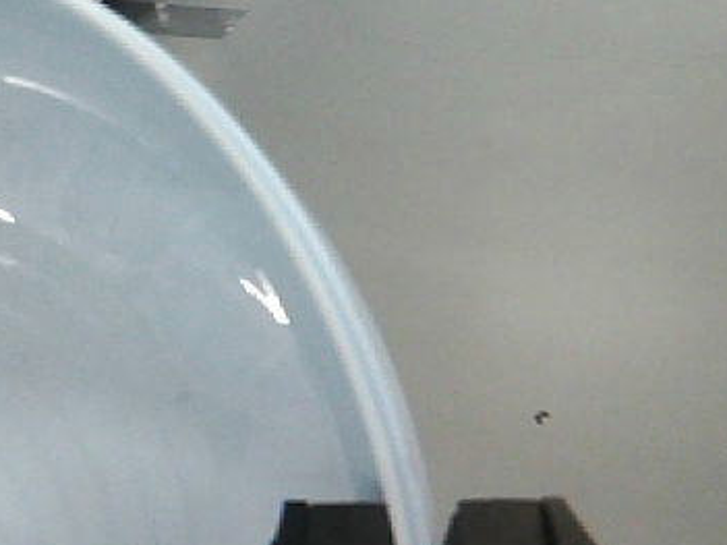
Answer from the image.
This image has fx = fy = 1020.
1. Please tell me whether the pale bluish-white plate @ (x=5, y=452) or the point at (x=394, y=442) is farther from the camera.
pale bluish-white plate @ (x=5, y=452)
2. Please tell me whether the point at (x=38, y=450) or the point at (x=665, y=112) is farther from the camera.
point at (x=665, y=112)
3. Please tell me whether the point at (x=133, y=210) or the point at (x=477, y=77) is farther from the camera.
point at (x=477, y=77)
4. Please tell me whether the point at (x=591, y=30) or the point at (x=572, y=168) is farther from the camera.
point at (x=591, y=30)
